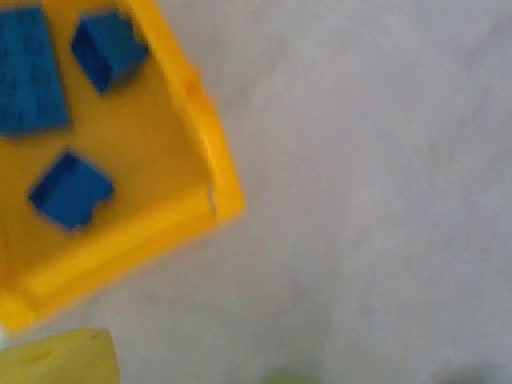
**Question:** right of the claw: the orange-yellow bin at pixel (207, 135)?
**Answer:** No.

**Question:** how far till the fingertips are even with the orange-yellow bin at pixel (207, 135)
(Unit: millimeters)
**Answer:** 133 millimeters.

